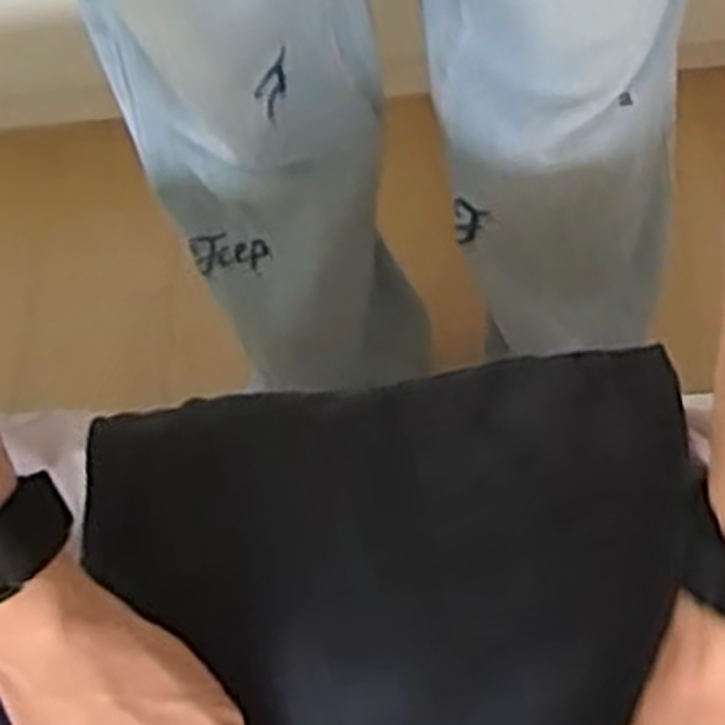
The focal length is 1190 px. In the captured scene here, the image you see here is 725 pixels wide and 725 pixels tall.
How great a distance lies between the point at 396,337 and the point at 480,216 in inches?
8.95

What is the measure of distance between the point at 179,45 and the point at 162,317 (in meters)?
0.526

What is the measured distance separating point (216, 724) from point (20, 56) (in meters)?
0.956

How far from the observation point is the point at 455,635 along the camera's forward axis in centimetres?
46.8

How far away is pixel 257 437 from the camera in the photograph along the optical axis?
1.693 feet

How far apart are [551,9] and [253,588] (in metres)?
0.333

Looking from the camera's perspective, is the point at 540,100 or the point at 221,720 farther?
the point at 540,100

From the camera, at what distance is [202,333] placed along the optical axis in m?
1.148

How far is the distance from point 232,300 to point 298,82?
0.599ft

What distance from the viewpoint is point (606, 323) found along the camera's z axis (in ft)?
2.829

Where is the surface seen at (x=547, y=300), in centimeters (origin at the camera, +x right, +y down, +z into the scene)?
(13.0, -4.3, 82.8)

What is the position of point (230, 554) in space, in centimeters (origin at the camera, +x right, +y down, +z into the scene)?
(-5.3, 7.9, 49.5)

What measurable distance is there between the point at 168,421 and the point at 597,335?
43.5cm

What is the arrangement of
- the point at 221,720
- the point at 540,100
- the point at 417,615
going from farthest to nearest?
1. the point at 540,100
2. the point at 417,615
3. the point at 221,720

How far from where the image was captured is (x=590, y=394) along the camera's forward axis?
1.753ft

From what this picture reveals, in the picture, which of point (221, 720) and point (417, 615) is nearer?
point (221, 720)

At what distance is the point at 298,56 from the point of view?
2.343 feet

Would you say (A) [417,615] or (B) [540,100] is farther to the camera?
(B) [540,100]

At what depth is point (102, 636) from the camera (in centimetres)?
39.7

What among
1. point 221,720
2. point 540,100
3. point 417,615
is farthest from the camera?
point 540,100

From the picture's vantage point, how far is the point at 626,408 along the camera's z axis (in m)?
0.528

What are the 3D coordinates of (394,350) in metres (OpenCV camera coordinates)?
(0.027, -0.009, 0.962)

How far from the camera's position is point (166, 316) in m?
1.159
